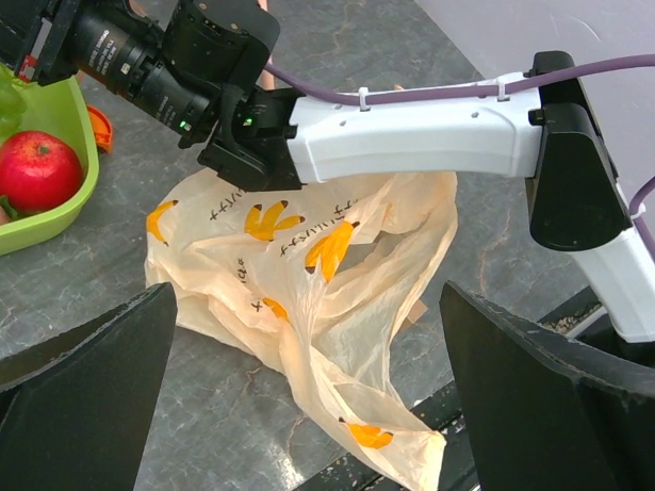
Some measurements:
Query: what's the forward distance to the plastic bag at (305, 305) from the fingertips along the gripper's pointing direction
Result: 11.6 centimetres
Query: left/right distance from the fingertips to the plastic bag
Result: left by 0.5 centimetres
